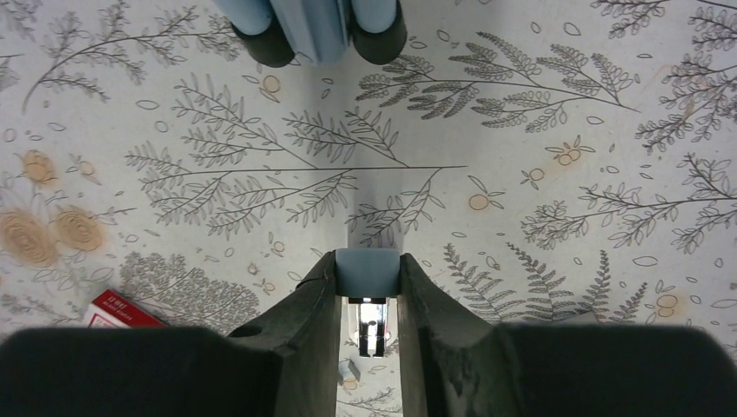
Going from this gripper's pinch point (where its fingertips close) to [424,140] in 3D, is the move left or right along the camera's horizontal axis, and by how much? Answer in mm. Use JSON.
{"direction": "right", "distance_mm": 24}

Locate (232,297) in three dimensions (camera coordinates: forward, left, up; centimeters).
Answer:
(22.1, 8.2, -5.0)

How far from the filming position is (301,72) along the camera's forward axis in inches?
6.34

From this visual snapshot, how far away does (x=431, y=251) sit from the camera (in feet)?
0.62

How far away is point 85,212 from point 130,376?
0.23 metres

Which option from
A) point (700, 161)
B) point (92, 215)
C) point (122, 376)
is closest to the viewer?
point (122, 376)

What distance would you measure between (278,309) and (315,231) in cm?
10.6

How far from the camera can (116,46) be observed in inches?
6.61

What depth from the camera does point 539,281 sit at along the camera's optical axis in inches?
7.35

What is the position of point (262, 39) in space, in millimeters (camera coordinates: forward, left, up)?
(125, 37, 58)

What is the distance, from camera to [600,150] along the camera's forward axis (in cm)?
15.7

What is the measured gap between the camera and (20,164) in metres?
0.20

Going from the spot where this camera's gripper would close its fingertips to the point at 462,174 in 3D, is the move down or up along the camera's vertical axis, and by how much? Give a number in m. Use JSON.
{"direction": "up", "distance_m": 0.036}

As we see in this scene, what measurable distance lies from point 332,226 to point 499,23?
0.379 ft

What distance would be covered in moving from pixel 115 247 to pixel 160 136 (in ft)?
0.27

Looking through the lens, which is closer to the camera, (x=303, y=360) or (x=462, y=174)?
(x=303, y=360)

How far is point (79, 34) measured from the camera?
0.551ft

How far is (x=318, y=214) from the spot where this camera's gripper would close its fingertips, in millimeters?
51

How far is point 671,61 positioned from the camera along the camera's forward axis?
0.14 metres

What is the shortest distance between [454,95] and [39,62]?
19.4 cm

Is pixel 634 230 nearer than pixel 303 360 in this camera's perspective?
No

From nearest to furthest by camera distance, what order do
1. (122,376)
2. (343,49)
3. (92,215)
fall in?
(122,376)
(343,49)
(92,215)

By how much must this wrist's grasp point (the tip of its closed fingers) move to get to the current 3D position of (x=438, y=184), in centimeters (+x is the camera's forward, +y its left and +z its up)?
(2.4, -3.1, 3.1)

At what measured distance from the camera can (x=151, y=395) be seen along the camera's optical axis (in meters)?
0.03

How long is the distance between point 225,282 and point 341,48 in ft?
0.50

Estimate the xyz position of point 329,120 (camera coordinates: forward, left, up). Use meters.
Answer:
(0.168, 0.019, 0.041)

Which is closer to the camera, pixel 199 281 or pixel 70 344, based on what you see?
pixel 70 344
